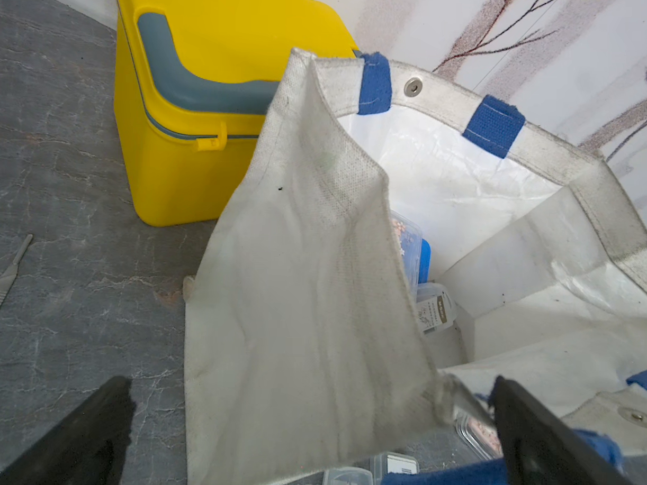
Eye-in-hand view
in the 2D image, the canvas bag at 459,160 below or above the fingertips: Above
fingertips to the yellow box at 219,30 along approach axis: 21.6 cm
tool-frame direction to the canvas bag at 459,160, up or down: Down
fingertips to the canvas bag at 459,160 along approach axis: 21.7 cm
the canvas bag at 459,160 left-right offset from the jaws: Right: 12.5 cm
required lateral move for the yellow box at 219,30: Left
